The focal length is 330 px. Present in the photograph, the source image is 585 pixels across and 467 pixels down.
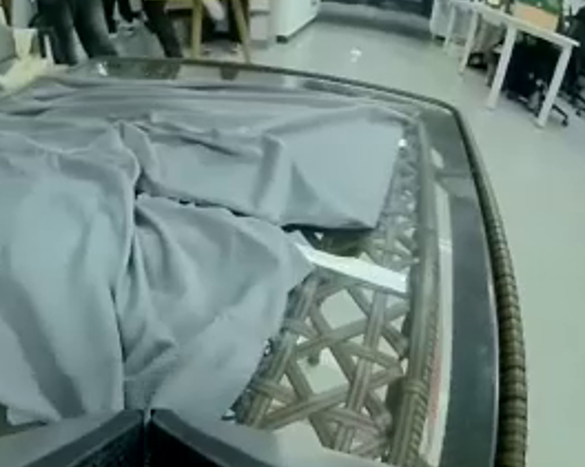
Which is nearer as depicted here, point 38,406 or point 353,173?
point 38,406

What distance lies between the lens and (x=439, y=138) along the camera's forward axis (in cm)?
39.0

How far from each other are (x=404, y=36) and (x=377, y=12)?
0.775 metres

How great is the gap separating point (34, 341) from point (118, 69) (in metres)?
0.531

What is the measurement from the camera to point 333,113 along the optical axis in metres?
0.371

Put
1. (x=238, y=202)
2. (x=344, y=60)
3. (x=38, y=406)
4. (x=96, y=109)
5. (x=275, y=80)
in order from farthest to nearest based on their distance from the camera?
(x=344, y=60)
(x=275, y=80)
(x=96, y=109)
(x=238, y=202)
(x=38, y=406)

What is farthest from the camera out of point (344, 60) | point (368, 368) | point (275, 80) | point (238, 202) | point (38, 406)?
point (344, 60)

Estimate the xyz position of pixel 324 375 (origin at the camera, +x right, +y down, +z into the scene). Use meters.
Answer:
(0.018, 0.068, 0.163)

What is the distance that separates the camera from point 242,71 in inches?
19.37

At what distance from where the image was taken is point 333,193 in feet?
0.818

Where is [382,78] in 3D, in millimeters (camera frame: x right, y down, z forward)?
(839, -1319, 2979)

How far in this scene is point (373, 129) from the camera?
1.187 feet

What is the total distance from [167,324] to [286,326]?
65mm

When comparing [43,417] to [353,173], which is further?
[353,173]

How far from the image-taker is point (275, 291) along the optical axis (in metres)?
0.177

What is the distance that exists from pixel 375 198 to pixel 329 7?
244.69 inches

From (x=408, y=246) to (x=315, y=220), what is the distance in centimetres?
7.2

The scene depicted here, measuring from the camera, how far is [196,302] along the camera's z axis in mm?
157

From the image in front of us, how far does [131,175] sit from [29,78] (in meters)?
1.507

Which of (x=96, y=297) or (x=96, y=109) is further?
(x=96, y=109)

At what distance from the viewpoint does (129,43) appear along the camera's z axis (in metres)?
2.471

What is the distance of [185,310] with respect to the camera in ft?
0.499

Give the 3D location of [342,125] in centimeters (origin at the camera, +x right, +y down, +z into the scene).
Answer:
(5.4, -10.9, 35.4)
